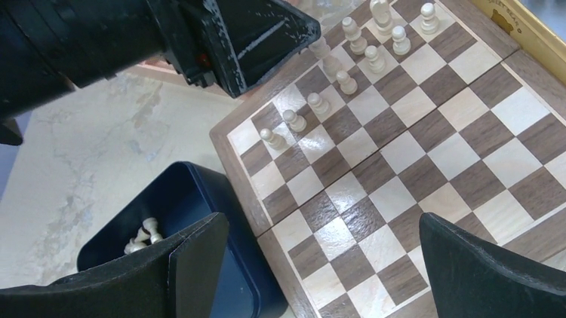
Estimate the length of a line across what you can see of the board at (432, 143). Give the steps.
Physical size ~ 28.5 cm
Edge pixels: (260, 244), (549, 76)
Apparent size = sqrt((549 - 260)**2 + (244 - 76)**2) = 334 px
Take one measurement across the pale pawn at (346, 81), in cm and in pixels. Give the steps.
Physical size ~ 2.4 cm
Edge pixels: (342, 70), (351, 94)
Apparent size = sqrt((351 - 342)**2 + (94 - 70)**2) = 26 px
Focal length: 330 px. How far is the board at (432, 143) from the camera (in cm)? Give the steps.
Distance = focal length * physical size / apparent size = 330 * 28.5 / 334 = 28.2 cm
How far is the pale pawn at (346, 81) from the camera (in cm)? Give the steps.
Distance = focal length * physical size / apparent size = 330 * 2.4 / 26 = 30.5 cm
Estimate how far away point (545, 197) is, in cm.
24.0
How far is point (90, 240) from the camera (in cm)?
36.1
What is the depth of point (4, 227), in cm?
52.9
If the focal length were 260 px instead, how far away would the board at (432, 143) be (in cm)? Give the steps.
Distance = focal length * physical size / apparent size = 260 * 28.5 / 334 = 22.2 cm
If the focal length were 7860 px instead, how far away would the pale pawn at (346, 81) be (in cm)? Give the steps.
Distance = focal length * physical size / apparent size = 7860 * 2.4 / 26 = 725.5 cm
